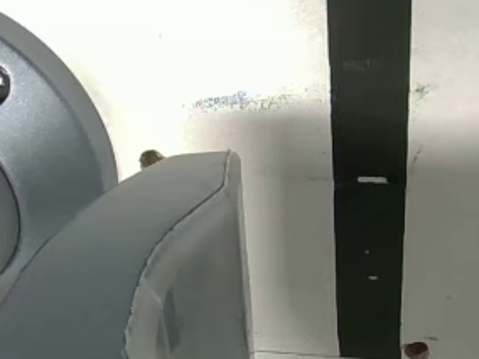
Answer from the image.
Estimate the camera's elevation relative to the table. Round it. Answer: It's 16 cm up.
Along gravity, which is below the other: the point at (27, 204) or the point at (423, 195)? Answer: The point at (423, 195) is lower.
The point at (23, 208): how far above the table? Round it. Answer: Its height is 2 cm.
